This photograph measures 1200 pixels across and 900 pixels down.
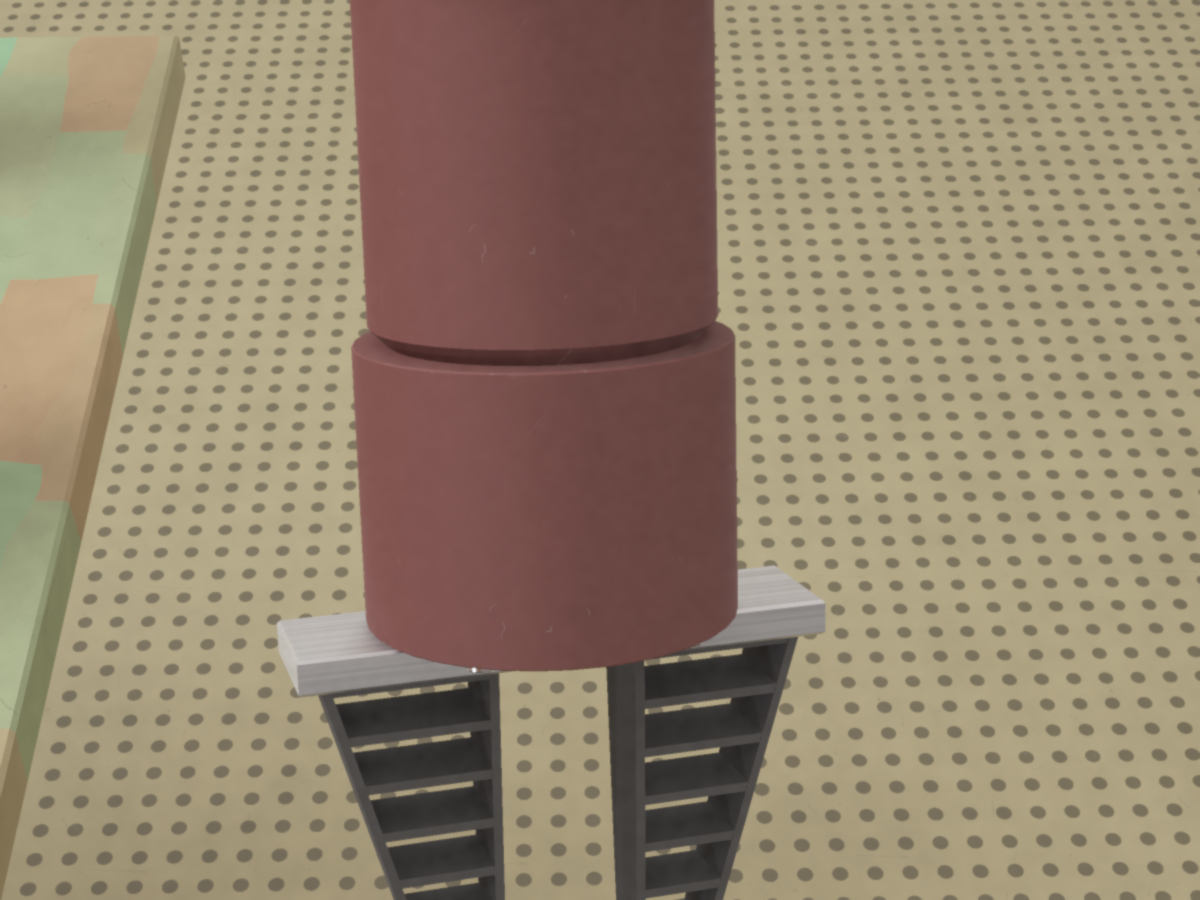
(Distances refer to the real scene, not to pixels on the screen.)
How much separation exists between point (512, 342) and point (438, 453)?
21 mm

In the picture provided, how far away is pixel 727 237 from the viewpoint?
2.329 meters

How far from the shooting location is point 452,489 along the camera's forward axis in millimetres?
305

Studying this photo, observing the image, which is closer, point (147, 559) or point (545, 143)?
point (545, 143)

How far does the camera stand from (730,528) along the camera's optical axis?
1.065ft

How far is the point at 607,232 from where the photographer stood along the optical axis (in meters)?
0.297

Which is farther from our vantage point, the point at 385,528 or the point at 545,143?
the point at 385,528

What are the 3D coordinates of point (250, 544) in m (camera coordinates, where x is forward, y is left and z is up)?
(1.979, 0.341, -0.092)

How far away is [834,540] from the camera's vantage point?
1.983 metres

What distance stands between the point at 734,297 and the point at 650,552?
195.7 cm

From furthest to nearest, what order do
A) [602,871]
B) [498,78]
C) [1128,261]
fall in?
[1128,261]
[602,871]
[498,78]

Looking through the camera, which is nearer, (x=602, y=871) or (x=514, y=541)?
(x=514, y=541)

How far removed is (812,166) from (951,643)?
75.4 centimetres

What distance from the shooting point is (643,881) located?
34.6 cm

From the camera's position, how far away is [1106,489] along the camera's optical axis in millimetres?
2033

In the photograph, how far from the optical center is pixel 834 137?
2472 millimetres

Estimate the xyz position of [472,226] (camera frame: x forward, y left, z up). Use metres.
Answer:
(0.297, 0.019, 0.033)

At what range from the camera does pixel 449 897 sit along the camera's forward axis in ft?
1.135

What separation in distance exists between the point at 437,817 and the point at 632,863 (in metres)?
0.036

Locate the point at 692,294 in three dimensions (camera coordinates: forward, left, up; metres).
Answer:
(0.310, -0.014, 0.024)

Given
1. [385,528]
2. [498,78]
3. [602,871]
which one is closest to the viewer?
[498,78]

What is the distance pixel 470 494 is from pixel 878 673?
1.594 metres

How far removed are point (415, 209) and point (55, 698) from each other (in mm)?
1630
